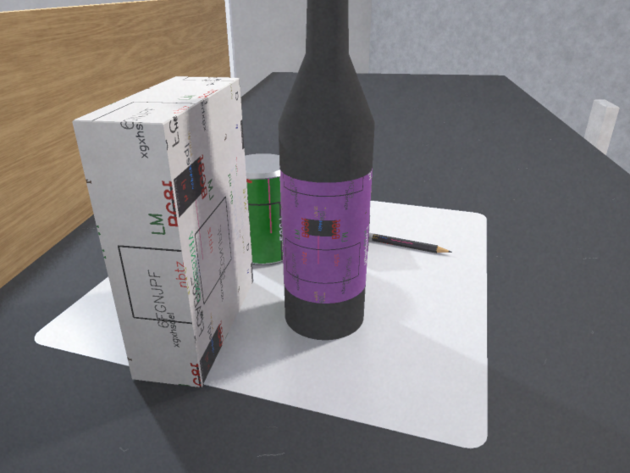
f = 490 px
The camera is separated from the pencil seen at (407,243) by 58.5 cm.
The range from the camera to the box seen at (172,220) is 31.8 cm.
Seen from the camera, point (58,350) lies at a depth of 42.5 cm.
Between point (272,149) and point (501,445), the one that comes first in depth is point (501,445).
